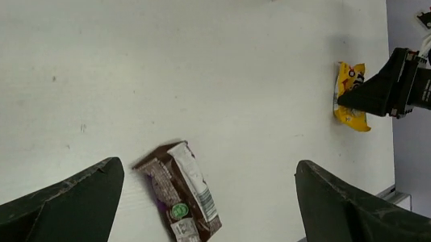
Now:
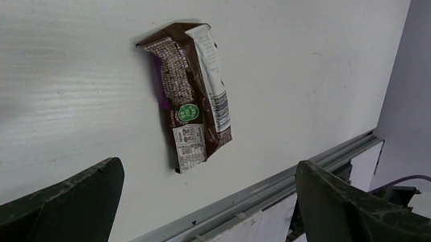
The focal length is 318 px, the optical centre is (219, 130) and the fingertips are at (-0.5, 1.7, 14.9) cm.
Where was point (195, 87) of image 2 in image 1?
[180, 191]
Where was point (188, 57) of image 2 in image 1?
[171, 170]
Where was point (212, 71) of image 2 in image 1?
[192, 176]
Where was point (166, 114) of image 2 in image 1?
[164, 214]
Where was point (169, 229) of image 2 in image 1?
out of view
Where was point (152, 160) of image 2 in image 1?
out of view
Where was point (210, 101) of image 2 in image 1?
[195, 198]
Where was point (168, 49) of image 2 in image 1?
[154, 167]
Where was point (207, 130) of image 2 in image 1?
[197, 222]
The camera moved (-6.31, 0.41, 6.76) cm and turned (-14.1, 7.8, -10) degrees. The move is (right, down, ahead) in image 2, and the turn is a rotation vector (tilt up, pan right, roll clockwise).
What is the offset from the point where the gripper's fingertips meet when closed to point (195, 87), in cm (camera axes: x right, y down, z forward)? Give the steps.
Match in image 1: (180, 191)
Lens distortion: small
Without the rotation = (180, 191) rotated by (14.1, -7.8, 10) degrees = (133, 101)
Parallax in x = 133 - 195 = -62 px
Pixels from centre = 133 - 219 = -86 px
Depth = (focal length * move right - pixels from centre * move ahead) / parallax = (318 * (-6.31) - (-86) * 6.76) / (-62) = (-2006.58 - (-581.36)) / (-62) = -1425.22 / (-62) = 23.0 cm
Right of the camera = (x - centre x) * depth / focal length = (195 - 219) * 23.0 / 318 = -1.7 cm
Down from the camera = (y - centre y) * depth / focal length = (87 - 130) * 23.0 / 318 = -3.1 cm
Offset = (right, down, depth) - fingertips = (-1.7, -3.1, 23.0) - (-0.5, 1.7, 14.9) = (-1.2, -4.8, 8.1) cm
Would the fingertips close on that exact spot? no
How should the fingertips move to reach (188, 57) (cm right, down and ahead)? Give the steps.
Match in image 1: (171, 170)
Lens distortion: small
Without the rotation = (171, 170) rotated by (14.1, -7.8, 10) degrees = (126, 78)
Parallax in x = 126 - 188 = -62 px
Pixels from centre = 126 - 219 = -93 px
Depth = (focal length * move right - pixels from centre * move ahead) / parallax = (318 * (-6.31) - (-93) * 6.76) / (-62) = (-2006.58 - (-628.68)) / (-62) = -1377.9 / (-62) = 22.2 cm
Right of the camera = (x - centre x) * depth / focal length = (188 - 219) * 22.2 / 318 = -2.2 cm
Down from the camera = (y - centre y) * depth / focal length = (57 - 130) * 22.2 / 318 = -5.1 cm
Offset = (right, down, depth) - fingertips = (-2.2, -5.1, 22.2) - (-0.5, 1.7, 14.9) = (-1.7, -6.8, 7.3) cm
Would the fingertips close on that exact spot? no
